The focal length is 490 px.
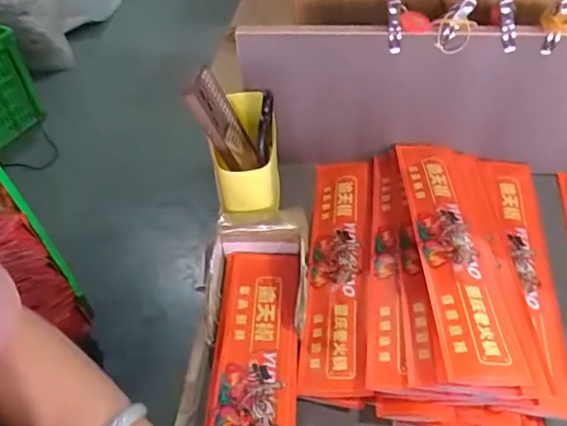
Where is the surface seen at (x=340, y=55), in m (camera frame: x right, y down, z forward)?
(0.067, -0.185, 0.583)

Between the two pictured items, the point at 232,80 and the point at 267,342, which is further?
the point at 232,80

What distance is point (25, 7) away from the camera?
207.3 centimetres

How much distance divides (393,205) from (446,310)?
176 mm

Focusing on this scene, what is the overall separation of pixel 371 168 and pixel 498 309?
27.0 cm

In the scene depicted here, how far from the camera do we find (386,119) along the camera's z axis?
0.651 meters

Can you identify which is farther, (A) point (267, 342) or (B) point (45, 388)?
(A) point (267, 342)

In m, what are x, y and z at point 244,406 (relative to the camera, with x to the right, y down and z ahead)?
(-0.036, 0.178, 0.453)

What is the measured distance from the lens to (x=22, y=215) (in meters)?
1.029

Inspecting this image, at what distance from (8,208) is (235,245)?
26.90 inches

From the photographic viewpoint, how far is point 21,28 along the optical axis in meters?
2.184

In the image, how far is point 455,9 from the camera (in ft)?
1.731

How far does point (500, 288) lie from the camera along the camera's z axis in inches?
19.11

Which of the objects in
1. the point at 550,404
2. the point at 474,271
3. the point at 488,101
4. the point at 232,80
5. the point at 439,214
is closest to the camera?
the point at 550,404

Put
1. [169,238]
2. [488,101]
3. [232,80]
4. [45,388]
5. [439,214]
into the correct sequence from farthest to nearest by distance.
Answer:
[169,238], [232,80], [488,101], [439,214], [45,388]

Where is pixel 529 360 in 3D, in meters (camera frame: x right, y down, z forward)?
(0.212, 0.127, 0.426)

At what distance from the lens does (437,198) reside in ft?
1.882

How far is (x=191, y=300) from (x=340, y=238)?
2.797ft

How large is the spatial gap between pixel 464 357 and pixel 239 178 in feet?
0.917

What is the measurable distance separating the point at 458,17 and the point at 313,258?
1.018 ft

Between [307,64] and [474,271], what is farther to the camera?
[307,64]

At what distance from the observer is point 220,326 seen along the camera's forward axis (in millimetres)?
521

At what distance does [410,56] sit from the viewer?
22.51 inches
